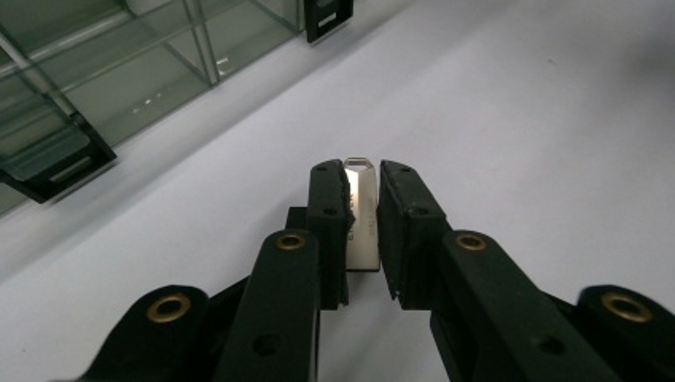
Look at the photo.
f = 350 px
Prompt: What's the range from the camera to the spot at (570,236) in inches? Roughly is fine.
Response: around 5 inches

Prompt: What's the distance from my viewpoint to the spot at (11,175) in inches? Roughly is fine.
Response: around 4 inches

Prompt: Depth check: is the spot at (551,201) in front of the metal USB stick near (363,215) from the camera's point of view? Answer yes or no.
Response: no

Prompt: Please tell me whether the spot at (427,93) or the spot at (62,137) is farther from the camera.
Response: the spot at (427,93)

Prompt: Find the distance between the spot at (75,204) and the camera. Give it in inches. Roughly is fine.
Response: around 5 inches

